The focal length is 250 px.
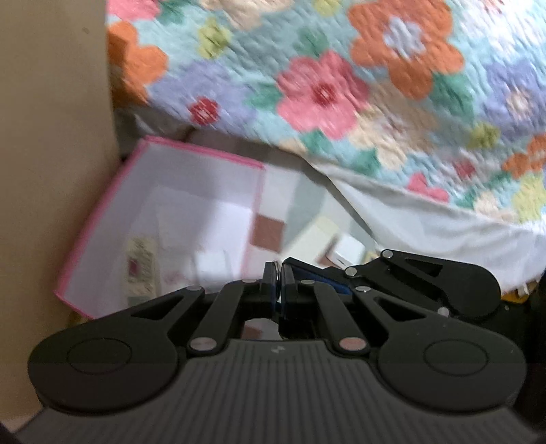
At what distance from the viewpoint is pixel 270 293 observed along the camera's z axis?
10.0cm

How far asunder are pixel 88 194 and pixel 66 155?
0.077 metres

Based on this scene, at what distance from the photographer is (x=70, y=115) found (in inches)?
7.32

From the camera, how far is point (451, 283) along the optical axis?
12.4cm

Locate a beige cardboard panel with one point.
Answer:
(51,170)

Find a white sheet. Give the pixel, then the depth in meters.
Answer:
(427,225), 0.472 meters

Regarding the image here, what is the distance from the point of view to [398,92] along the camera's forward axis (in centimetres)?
32.3

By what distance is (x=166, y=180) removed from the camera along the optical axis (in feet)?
1.396

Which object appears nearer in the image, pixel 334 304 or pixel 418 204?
pixel 334 304

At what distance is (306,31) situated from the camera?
0.993 feet

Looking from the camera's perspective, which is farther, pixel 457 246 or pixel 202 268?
pixel 457 246

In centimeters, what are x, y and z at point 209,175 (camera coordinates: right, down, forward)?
(-11.0, -6.0, 40.8)

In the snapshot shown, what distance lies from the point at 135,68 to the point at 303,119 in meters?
0.267

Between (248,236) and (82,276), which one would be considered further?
(248,236)

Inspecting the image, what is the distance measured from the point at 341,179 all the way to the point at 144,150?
1.111ft

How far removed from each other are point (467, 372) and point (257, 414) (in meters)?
0.050

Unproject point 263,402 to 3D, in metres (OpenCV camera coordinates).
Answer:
(-0.003, 0.040, 0.043)

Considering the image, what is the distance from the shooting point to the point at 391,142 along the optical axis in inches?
16.05

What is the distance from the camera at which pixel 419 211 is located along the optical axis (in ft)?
1.553

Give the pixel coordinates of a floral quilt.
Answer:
(358, 85)

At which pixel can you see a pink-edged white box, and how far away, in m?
[171, 211], 0.410 m
